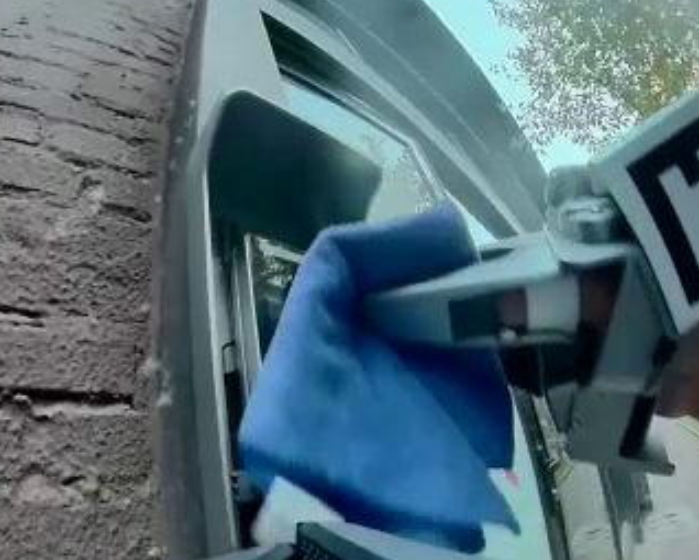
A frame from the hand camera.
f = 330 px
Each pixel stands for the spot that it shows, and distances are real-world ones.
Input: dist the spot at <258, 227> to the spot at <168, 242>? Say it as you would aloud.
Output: Eleven centimetres
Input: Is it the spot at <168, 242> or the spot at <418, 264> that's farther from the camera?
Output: The spot at <168, 242>
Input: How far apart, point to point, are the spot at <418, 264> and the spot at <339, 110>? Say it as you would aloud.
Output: One hundred twenty-four centimetres
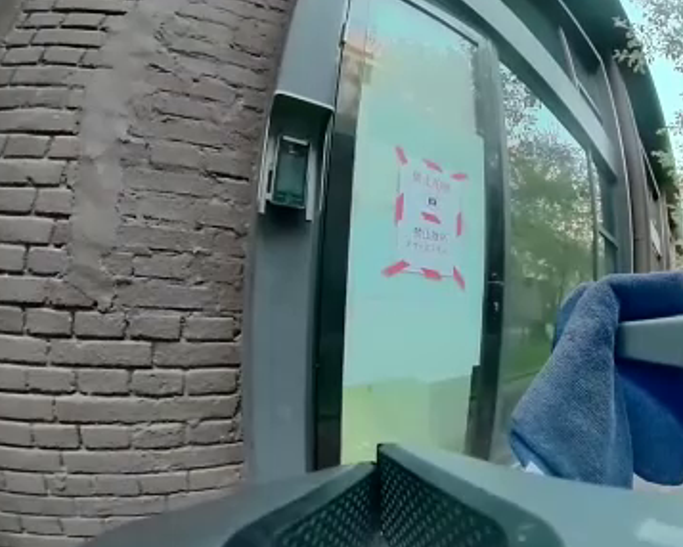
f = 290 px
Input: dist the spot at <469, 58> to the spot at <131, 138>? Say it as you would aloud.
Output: One hundred fifty-two centimetres
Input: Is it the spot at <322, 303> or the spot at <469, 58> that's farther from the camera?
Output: The spot at <469, 58>
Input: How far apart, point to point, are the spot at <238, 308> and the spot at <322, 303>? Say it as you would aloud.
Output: Twenty-five centimetres
